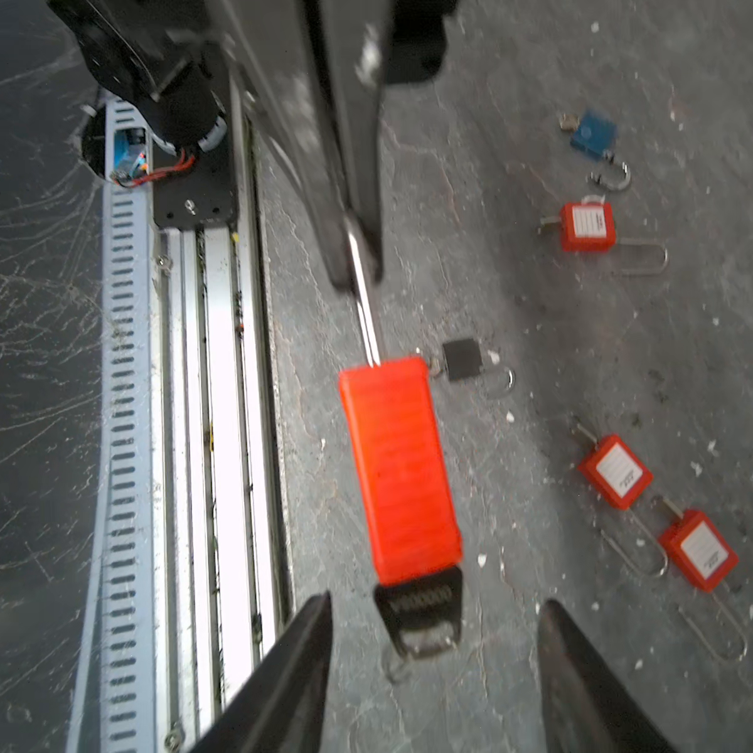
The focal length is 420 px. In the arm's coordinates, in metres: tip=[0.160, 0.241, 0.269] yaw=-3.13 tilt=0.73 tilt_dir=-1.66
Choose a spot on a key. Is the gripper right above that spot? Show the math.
Key: pixel (421, 612)
Going straight down, the gripper lands at: (426, 610)
Error right in the image ≈ -0.001 m
Error up in the image ≈ -0.001 m
Image right, in the arm's axes = (cos(yaw), sin(yaw)) = (cos(-3.13), sin(-3.13)) = (-1.000, -0.012)
Image up, in the arm's axes = (-sin(yaw), cos(yaw)) = (0.012, -1.000)
Move = error right · image right + error up · image up = -0.001 · (-1.000, -0.012) + (-0.001) · (0.012, -1.000) = (0.001, 0.001) m
Goal = tip + move = (0.160, 0.241) + (0.001, 0.001) = (0.161, 0.242) m
Length of the move = √(0.001² + 0.001²) = 0.001 m
Lined up (within 0.02 m)? 0.001 < 0.02, so yes
